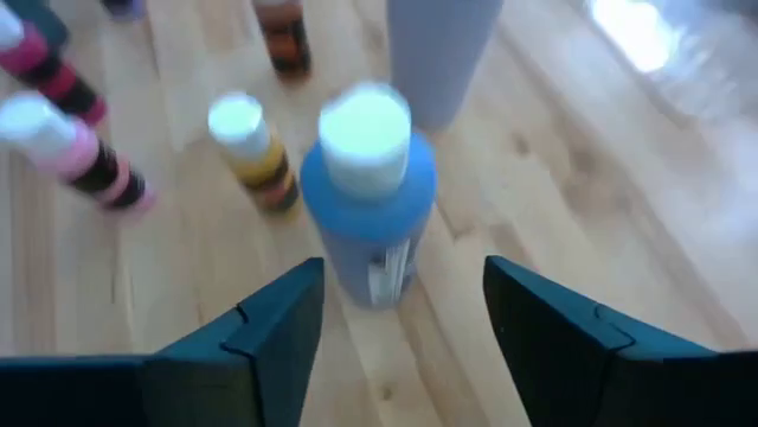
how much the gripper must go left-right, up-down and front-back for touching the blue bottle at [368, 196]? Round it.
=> 1 cm to the left, 2 cm up and 1 cm forward
